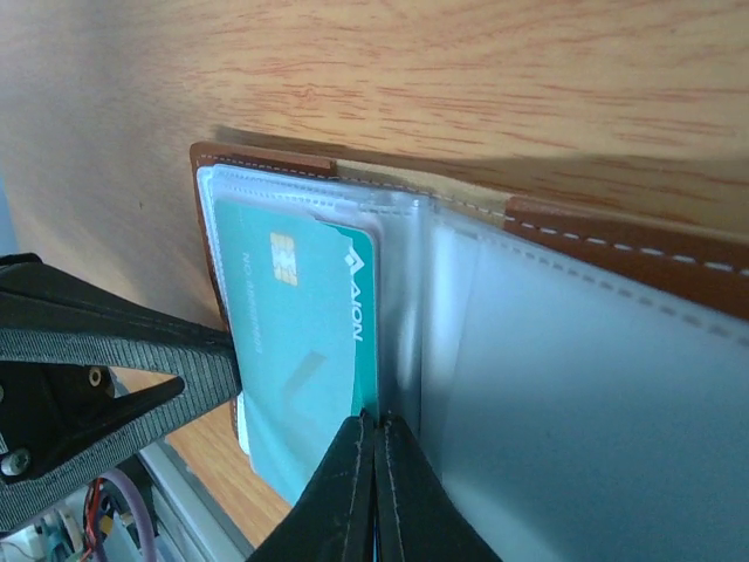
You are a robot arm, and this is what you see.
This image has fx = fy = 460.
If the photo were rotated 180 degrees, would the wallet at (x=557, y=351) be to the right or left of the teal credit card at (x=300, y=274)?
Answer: left
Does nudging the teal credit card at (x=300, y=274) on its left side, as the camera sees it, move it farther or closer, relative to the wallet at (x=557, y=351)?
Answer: closer
